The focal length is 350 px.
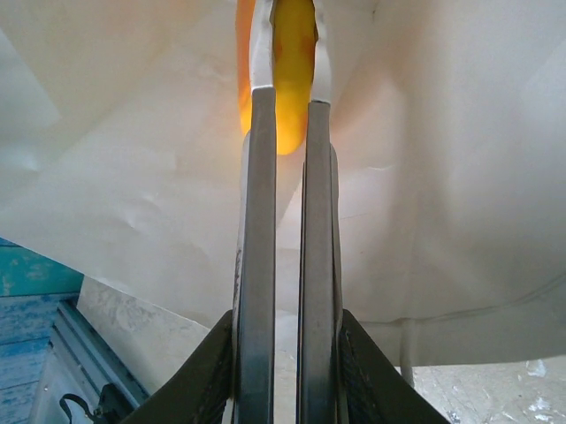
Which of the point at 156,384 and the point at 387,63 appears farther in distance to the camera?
the point at 156,384

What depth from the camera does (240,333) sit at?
0.076 meters

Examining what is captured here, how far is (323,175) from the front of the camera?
0.096 m

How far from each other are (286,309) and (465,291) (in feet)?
0.434

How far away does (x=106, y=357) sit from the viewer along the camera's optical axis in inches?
18.23

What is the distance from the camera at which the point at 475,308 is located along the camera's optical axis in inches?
7.84

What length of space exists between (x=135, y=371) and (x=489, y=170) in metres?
0.425

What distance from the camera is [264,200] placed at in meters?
0.090

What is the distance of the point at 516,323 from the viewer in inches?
7.40

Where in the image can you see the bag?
(133, 177)

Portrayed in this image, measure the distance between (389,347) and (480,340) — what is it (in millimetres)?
53

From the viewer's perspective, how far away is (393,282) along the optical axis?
0.733 ft

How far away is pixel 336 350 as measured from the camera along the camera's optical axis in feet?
0.255

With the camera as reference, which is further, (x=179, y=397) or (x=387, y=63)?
(x=387, y=63)

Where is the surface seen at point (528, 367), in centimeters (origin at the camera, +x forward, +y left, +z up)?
(18.3, -13.1, -8.5)

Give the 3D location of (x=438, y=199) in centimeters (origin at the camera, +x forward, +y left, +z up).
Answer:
(21.2, -9.5, 0.7)

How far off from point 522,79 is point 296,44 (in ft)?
0.483

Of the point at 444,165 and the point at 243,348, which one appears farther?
the point at 444,165
